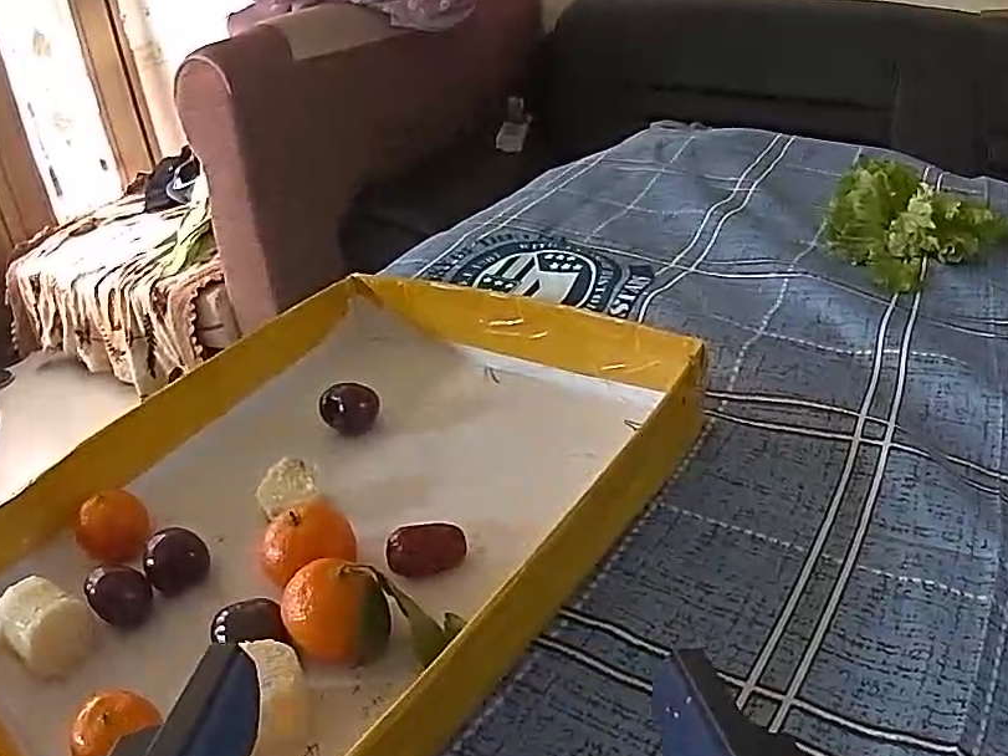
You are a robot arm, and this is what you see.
1. Jaw opening for the tangerine @ column 336, row 608, in centimeters?
I'd estimate 3.7 cm.
2. The shallow yellow-rimmed tray @ column 528, row 423 and the blue plaid cloth @ column 971, row 535: which one is nearer to the camera?
the blue plaid cloth
